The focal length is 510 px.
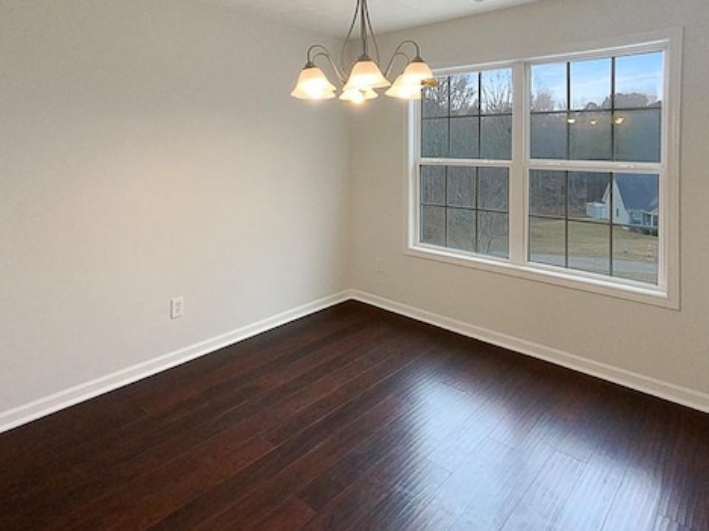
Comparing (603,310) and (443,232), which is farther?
(443,232)

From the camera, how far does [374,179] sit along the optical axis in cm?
466

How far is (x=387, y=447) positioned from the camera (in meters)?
2.62

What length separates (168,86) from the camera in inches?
129

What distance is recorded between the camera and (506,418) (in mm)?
2920

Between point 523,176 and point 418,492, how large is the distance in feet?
7.96

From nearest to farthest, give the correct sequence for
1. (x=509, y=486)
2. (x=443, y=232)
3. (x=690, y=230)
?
1. (x=509, y=486)
2. (x=690, y=230)
3. (x=443, y=232)

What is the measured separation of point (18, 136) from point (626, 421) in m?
3.64

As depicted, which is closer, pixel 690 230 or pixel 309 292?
pixel 690 230

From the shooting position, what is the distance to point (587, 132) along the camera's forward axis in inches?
136

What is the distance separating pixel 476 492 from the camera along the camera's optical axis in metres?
2.31

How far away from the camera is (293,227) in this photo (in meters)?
4.34

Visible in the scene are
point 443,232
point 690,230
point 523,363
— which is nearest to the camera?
point 690,230

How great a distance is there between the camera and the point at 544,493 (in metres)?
2.31

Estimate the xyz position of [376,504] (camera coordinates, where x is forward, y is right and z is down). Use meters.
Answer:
(2.21, 0.09, 1.03)

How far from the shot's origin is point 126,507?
2160 mm

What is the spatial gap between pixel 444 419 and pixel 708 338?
5.16 feet

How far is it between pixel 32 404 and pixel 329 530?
1905 mm

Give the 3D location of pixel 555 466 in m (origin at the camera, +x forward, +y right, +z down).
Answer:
(2.50, 0.96, 0.96)

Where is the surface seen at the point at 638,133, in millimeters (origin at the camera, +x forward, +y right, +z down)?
(3220, 1750, -815)

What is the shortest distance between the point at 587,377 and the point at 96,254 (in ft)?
10.6

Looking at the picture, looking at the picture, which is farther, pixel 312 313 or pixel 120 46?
pixel 312 313

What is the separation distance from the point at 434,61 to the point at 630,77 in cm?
143
